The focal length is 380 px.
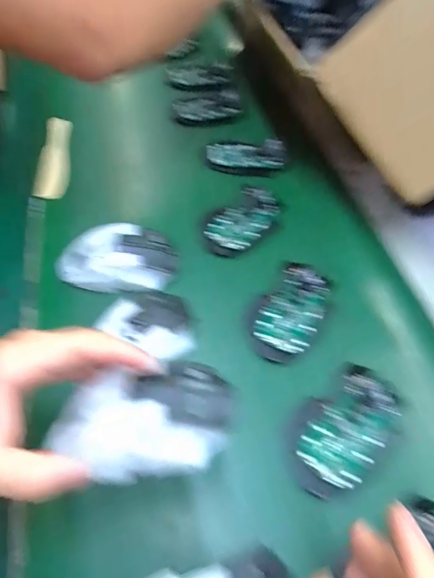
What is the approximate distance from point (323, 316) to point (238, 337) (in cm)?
8.8

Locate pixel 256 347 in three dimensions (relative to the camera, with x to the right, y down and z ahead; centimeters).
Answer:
(3.7, 5.6, 35.5)

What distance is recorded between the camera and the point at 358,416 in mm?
316

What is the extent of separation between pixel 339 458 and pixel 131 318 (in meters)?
0.202

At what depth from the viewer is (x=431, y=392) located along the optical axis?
346mm

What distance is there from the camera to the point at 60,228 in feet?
1.754

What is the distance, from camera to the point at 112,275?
14.41 inches

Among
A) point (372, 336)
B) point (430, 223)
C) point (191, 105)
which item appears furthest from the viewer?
point (191, 105)

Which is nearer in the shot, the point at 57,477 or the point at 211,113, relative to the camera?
the point at 57,477

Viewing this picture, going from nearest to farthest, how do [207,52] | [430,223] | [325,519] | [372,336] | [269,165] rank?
[325,519] → [372,336] → [430,223] → [269,165] → [207,52]

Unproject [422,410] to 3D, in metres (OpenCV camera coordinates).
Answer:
(0.183, 0.108, 0.334)

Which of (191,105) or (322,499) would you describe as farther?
(191,105)

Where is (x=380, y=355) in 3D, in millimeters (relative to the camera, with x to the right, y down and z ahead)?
(153, 63, 352)

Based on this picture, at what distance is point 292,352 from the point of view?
13.78 inches

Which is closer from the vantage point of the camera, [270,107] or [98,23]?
[98,23]

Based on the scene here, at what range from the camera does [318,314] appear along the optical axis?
1.223 ft

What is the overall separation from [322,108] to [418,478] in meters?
0.448

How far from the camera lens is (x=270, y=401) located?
32.4 centimetres

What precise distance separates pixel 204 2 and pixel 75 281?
1.080ft

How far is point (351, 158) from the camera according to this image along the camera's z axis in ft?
1.740

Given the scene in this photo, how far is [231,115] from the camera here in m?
0.570

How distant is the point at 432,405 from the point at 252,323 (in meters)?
0.178

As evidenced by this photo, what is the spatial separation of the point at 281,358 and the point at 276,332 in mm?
25
